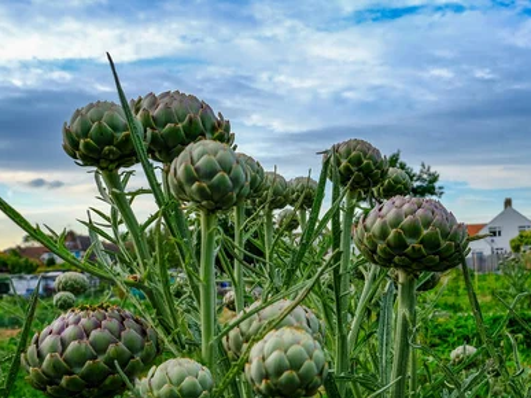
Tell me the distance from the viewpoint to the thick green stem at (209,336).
About 94.0 centimetres.
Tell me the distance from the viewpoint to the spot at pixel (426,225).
About 100.2 centimetres.
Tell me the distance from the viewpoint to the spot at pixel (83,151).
About 99.4 centimetres.
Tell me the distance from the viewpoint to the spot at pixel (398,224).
About 100.2 centimetres.
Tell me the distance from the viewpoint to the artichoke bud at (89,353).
About 94.9 centimetres.
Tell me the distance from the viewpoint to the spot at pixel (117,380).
About 95.8 centimetres.
